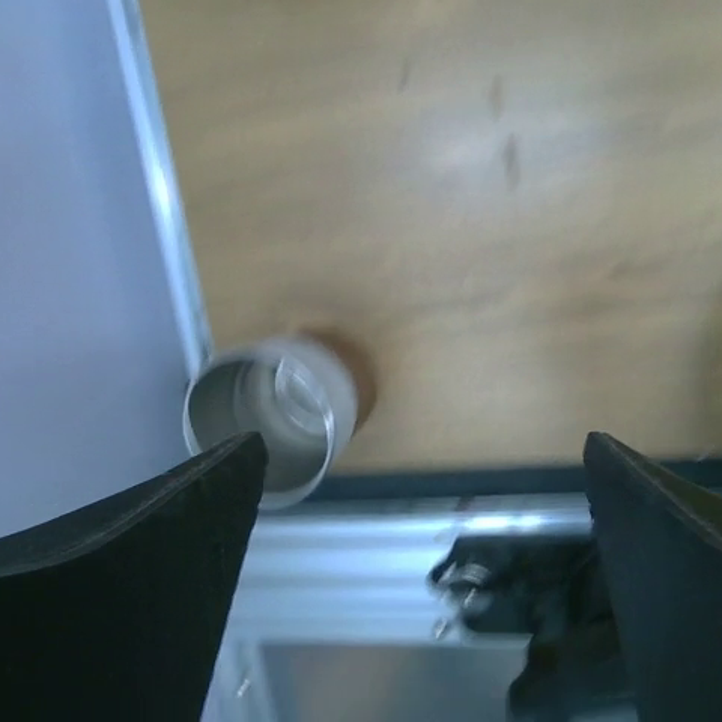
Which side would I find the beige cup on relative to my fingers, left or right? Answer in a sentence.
To bring the tool in line with the beige cup, nudge it left.
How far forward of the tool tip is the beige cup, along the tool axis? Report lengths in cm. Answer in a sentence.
The approach depth from the fingertips to the beige cup is about 14.1 centimeters.
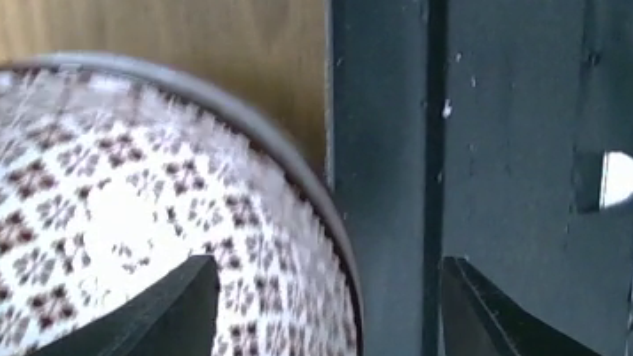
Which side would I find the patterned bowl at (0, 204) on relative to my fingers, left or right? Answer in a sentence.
To bring the tool in line with the patterned bowl, nudge it left.
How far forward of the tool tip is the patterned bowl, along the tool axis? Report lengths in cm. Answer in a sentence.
The approach depth from the fingertips to the patterned bowl is about 2.6 centimeters.
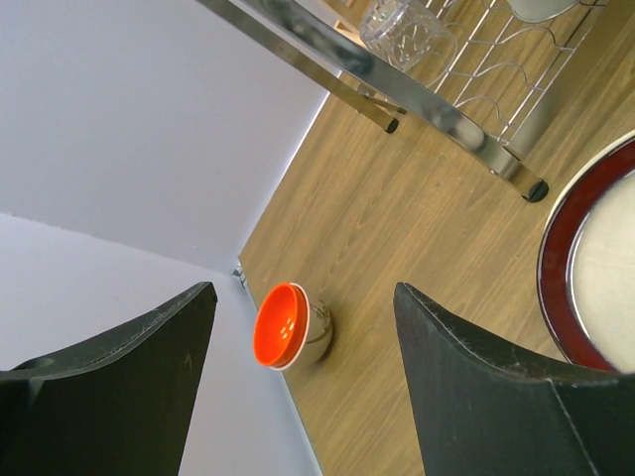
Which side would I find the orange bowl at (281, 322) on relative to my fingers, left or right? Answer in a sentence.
To bring the tool in line with the orange bowl at (281, 322), nudge it left.
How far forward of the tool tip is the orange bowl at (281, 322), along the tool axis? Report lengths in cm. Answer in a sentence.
The approach depth from the fingertips to the orange bowl at (281, 322) is about 18.8 centimeters.
